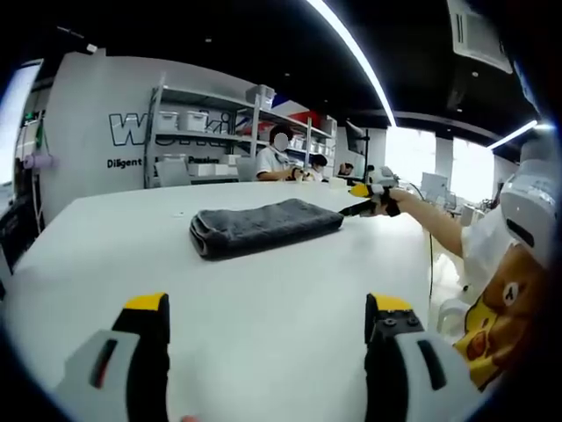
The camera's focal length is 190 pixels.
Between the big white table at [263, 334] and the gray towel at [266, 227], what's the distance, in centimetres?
23.3 centimetres
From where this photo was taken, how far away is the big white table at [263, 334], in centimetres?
15.0 centimetres
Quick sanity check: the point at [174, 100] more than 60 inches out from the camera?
Yes
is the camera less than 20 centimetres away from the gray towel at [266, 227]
No
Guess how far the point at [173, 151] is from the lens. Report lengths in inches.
91.6 inches
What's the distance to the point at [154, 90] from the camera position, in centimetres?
175.7 centimetres
